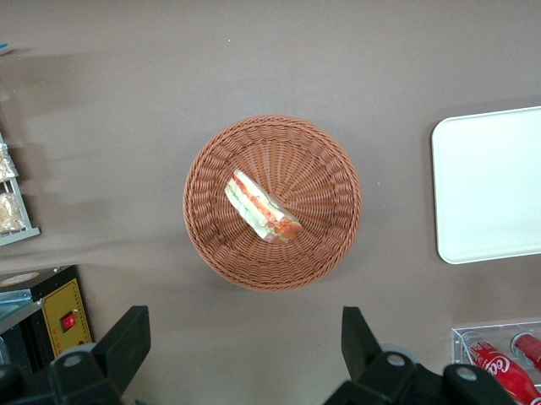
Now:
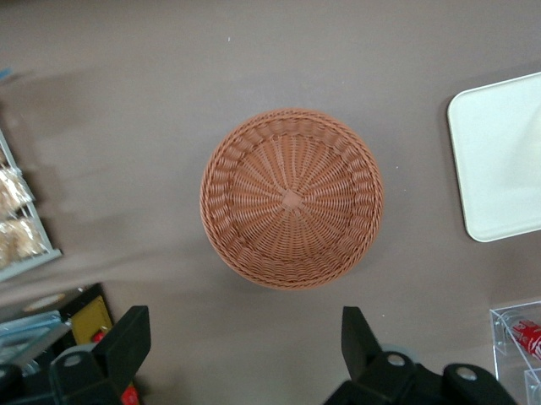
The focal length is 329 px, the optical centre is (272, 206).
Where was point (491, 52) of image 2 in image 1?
[478, 84]
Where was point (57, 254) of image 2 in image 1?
[36, 232]
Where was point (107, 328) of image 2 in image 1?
[79, 312]
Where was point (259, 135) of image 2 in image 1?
[249, 138]
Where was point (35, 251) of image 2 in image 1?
[12, 228]
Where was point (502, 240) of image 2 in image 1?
[470, 263]
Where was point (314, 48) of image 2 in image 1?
[311, 59]
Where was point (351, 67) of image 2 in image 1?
[344, 82]
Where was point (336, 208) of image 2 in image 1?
[315, 217]
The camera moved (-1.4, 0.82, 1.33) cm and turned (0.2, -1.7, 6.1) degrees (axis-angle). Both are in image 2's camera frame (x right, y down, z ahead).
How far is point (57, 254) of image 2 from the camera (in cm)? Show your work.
Same point in image 1: (36, 232)
Lens distortion: small
Corrected for the turn = (36, 232) rotated by (-0.2, 1.7, -6.1) degrees = (54, 257)
Disparity in x = 54 - 57 = -3 px, too small to triangulate
Estimated depth ≈ 58.9 cm
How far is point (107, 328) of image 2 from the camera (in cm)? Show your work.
Same point in image 1: (79, 312)
Lens distortion: small
Corrected for the turn = (79, 312) rotated by (-0.2, 1.7, -6.1) degrees = (104, 331)
Disparity in x = 104 - 107 = -3 px, too small to triangulate
Estimated depth ≈ 59.6 cm
